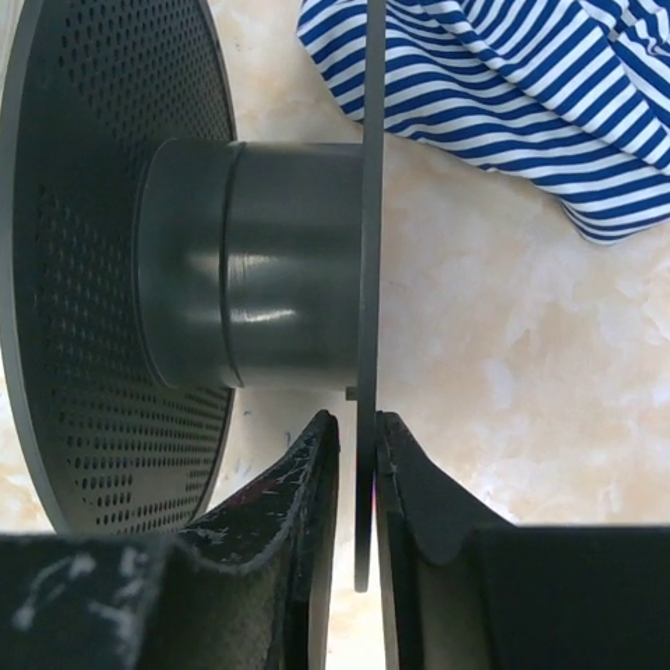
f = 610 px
If one arm comes in from the left edge of the photo and another from the right, which arm is nearer to the black round spool at (187, 240), right or left?
Options: left | right
left
If the gripper closed right now aiming at the black round spool at (187, 240), on which side of the gripper, from the camera's view, would the black round spool at (187, 240) be left behind, left or right?
Options: right | left
left
Which half of the photo, left or right, would you crop off to get rid of the black perforated spool at (116, 87)?
Options: right | left
left
Suppose the striped cloth at (581, 94) gets bumped rightward in the photo. Does that move it toward the centre?
Options: no | yes
no
